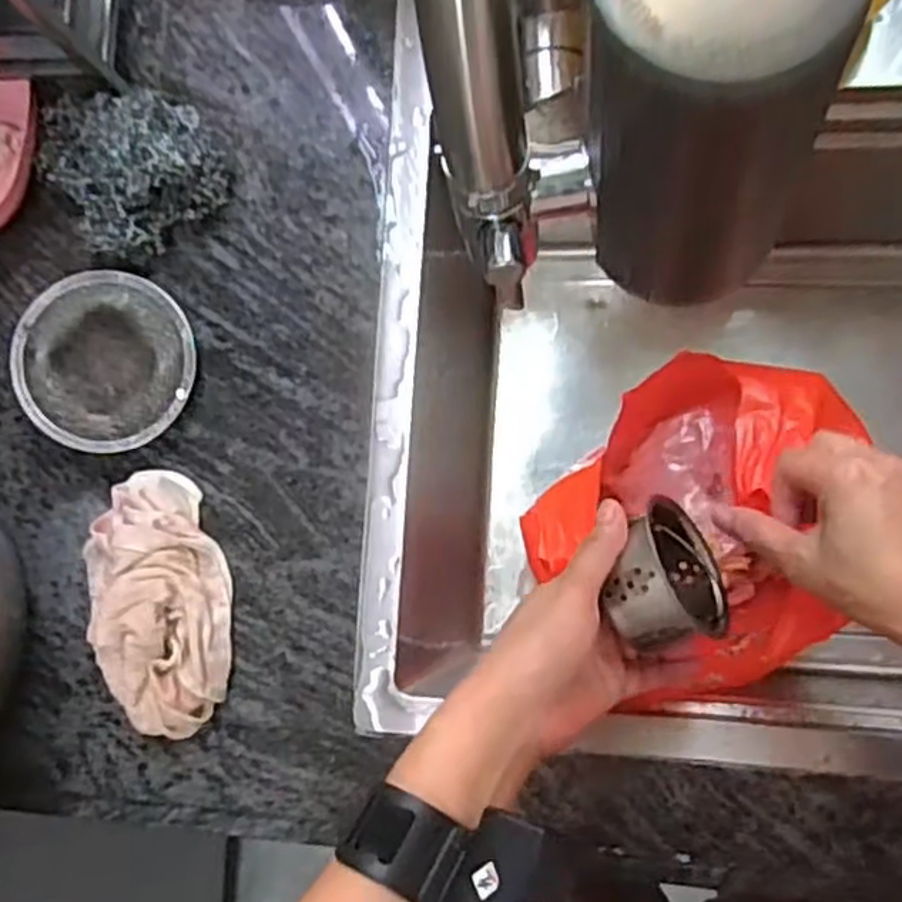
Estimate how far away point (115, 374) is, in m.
0.523
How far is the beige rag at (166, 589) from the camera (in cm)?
52.3
